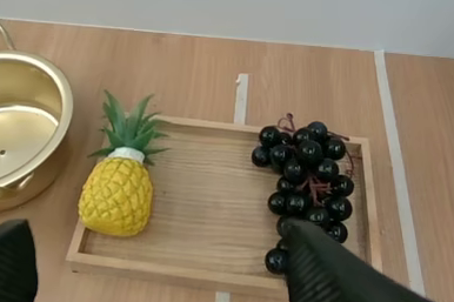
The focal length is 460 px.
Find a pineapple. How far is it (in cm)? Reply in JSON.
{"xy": [117, 194], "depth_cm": 36.8}
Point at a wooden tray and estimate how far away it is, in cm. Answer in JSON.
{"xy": [207, 236], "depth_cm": 40.7}
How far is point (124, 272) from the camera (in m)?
0.379
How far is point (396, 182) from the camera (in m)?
0.451
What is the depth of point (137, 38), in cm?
57.3
